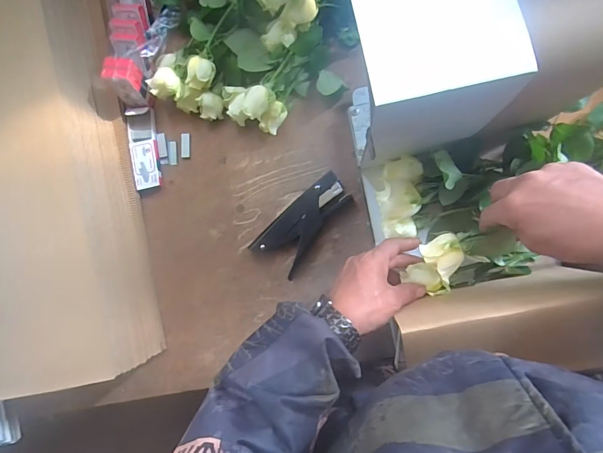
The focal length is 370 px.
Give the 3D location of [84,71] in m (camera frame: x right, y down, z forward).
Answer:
(-0.304, -0.217, 0.523)

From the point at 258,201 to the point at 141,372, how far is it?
0.310 meters

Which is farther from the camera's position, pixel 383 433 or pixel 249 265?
pixel 249 265

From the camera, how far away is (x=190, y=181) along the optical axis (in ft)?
1.804

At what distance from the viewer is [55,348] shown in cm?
47.2

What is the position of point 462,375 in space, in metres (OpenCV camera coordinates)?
(0.114, 0.106, 0.266)

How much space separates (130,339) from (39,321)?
11.3 centimetres

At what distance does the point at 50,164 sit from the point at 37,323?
0.204 meters

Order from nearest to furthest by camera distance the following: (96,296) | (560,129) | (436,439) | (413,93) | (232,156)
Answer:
(436,439) < (413,93) < (560,129) < (96,296) < (232,156)

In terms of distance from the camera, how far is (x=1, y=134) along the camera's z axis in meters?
0.481

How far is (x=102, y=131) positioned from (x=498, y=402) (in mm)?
561

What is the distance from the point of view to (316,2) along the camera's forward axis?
0.465 metres

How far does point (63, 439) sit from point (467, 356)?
5.718ft

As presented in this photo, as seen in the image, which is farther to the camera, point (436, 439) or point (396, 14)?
point (396, 14)

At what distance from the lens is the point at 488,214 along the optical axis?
0.359 metres

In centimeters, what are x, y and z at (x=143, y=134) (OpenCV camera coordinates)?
(-23.3, -13.6, 55.1)

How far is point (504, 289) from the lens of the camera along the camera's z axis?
1.286ft

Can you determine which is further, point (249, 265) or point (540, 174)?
point (249, 265)

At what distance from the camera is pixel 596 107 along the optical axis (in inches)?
18.54

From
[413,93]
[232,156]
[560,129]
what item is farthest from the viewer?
[232,156]

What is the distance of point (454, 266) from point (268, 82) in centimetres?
32.4

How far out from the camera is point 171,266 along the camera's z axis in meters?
0.548

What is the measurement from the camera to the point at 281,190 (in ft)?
1.748
